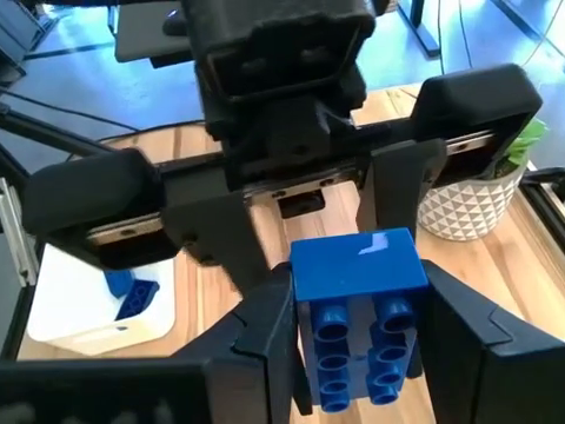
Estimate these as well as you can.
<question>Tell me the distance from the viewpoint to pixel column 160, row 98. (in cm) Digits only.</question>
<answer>236.3</answer>
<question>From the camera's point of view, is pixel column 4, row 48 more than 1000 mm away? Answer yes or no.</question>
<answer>yes</answer>
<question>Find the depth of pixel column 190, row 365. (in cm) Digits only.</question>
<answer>3.8</answer>
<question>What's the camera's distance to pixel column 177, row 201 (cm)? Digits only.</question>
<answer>14.0</answer>
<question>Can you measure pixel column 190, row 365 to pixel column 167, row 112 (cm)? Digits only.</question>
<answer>239.7</answer>
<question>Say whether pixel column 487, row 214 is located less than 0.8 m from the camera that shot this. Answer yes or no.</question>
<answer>yes</answer>
